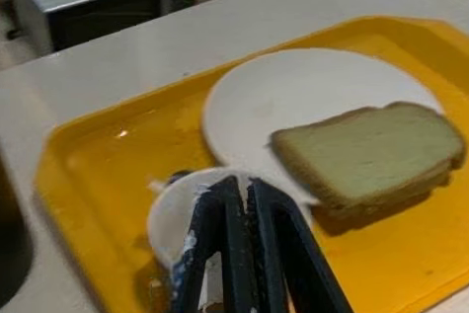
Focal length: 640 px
### Given the bread, is the white plate near (299, 86) down or up from it in the picture?
up

### Is the bread too big across to fit between gripper fingers set to 30 cm?
no

### what sideways direction should the bread move in to be centred in the image horizontally?
left

